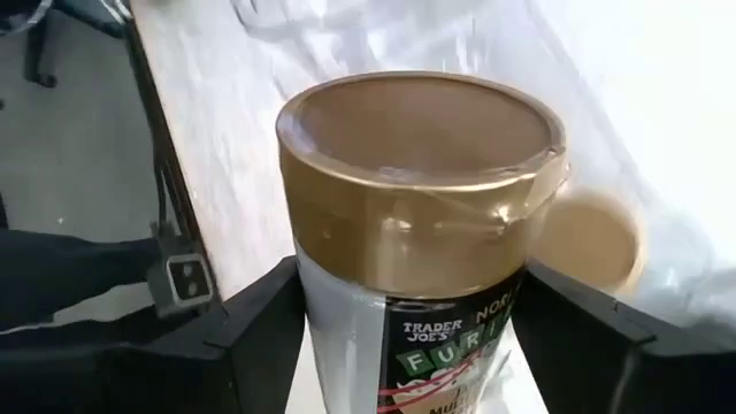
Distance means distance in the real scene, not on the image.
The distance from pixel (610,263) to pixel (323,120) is one hundred sixty-nine millimetres.
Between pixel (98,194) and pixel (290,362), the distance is one thousand eight hundred thirty-one millimetres.
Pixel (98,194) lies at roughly one thousand five hundred thirty-one millimetres from the camera.
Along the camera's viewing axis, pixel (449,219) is sixty-two millimetres out.
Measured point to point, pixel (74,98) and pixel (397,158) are two thousand seventy-five millimetres apart.
